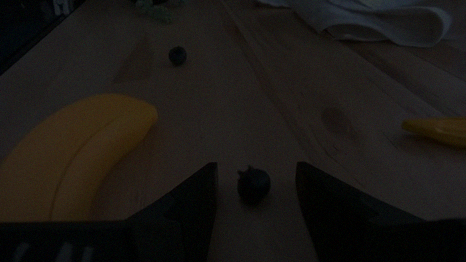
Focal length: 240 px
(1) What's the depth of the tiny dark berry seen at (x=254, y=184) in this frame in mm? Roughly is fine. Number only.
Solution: 98
